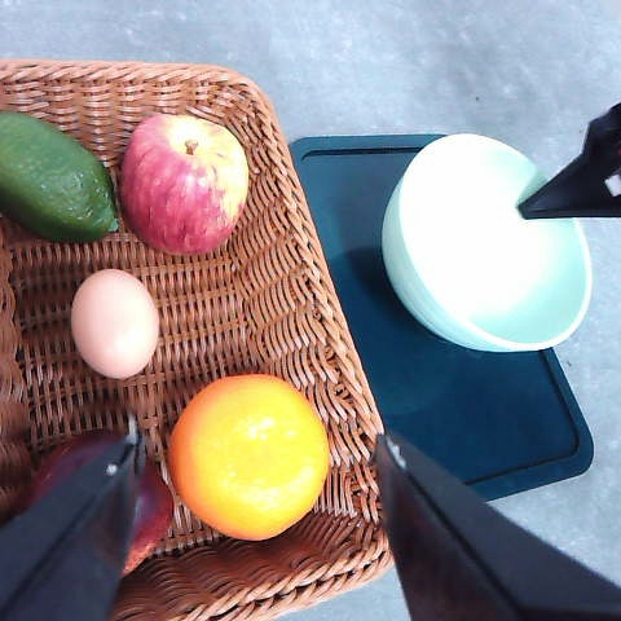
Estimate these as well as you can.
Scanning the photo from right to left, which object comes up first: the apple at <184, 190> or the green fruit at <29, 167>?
The apple
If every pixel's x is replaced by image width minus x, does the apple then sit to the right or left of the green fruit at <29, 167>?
Left
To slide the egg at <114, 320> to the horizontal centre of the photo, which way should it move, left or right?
Right
